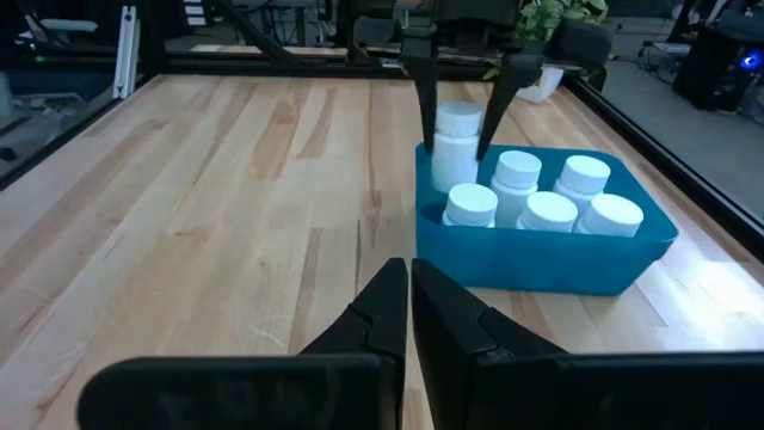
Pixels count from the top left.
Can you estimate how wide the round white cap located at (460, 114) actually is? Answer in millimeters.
35 millimeters.
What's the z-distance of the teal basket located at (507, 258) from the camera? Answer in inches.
11.2 inches.
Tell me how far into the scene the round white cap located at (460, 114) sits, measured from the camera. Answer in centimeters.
30.0 centimeters.
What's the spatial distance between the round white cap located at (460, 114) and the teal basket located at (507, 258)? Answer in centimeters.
11.5 centimeters.
